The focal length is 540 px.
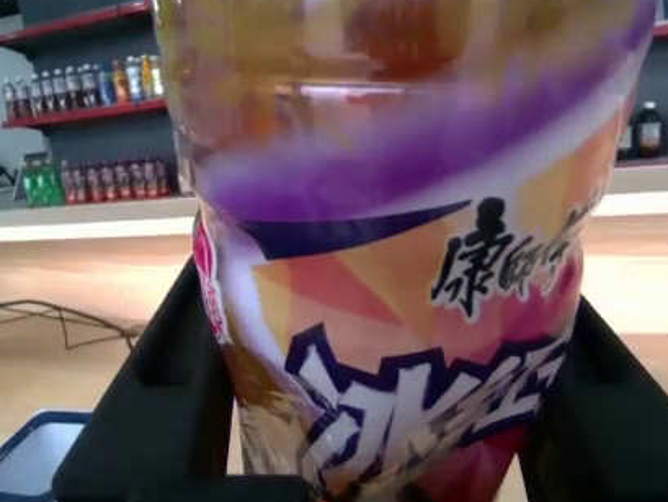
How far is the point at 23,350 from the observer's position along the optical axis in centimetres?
72.9

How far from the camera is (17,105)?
2.125 metres

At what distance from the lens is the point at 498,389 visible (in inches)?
2.96

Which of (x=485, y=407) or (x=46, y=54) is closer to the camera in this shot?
(x=485, y=407)

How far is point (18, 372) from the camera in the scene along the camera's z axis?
2.201 ft

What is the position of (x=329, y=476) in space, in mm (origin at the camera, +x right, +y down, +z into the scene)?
(-1, 34, 81)

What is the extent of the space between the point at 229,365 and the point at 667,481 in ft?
0.200

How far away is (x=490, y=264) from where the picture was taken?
0.214 feet

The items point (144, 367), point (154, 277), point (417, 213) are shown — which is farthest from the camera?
point (154, 277)

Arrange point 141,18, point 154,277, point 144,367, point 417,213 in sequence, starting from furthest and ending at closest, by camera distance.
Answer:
1. point 141,18
2. point 154,277
3. point 144,367
4. point 417,213

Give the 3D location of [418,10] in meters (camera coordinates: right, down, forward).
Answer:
(0.008, -0.023, 0.051)

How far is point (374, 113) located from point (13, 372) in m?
0.764

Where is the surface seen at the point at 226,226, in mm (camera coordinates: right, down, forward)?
(-14, -3, 68)

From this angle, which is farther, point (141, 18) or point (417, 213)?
point (141, 18)

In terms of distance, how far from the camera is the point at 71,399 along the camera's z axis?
584mm

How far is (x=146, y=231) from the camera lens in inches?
24.00

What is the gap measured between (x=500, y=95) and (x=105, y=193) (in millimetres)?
2324

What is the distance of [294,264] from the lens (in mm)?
65

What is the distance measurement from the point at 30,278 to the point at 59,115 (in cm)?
154.7

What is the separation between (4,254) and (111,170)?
1398 millimetres

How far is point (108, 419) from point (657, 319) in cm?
61.9

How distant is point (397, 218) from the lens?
0.199ft

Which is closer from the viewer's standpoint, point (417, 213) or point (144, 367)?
point (417, 213)
